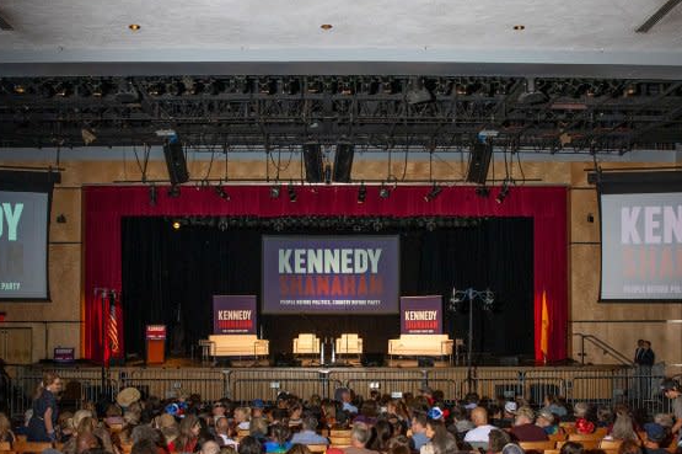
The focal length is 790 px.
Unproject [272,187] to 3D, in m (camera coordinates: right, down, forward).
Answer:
(-1.55, -0.87, 17.95)

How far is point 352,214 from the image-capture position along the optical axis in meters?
18.8

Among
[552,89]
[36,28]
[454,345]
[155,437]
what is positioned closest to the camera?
[155,437]

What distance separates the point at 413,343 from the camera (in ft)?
64.1

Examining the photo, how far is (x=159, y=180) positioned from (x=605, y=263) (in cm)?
1021

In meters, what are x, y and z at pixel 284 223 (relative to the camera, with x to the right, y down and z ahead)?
(-1.41, -0.07, 19.73)

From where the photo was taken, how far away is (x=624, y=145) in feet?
57.3

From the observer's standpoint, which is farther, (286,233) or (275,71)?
(286,233)

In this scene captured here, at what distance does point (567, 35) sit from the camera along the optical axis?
945 centimetres

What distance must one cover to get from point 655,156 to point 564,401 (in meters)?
8.07

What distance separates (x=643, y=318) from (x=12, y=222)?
1374 cm

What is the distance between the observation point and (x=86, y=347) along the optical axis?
1787 cm

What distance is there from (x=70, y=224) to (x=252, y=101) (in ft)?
21.9

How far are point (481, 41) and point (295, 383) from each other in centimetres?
985

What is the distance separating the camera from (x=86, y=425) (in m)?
7.39

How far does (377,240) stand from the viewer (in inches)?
830

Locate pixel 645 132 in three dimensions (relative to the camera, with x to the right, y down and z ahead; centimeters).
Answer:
(599, -184, 1573)

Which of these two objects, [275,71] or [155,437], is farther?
[275,71]

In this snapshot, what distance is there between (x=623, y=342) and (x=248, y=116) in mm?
10356

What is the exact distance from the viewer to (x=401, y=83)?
41.8 ft

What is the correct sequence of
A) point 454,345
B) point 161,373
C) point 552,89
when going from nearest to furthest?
point 552,89, point 161,373, point 454,345

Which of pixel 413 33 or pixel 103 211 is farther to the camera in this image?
pixel 103 211

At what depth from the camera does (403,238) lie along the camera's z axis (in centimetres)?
2177
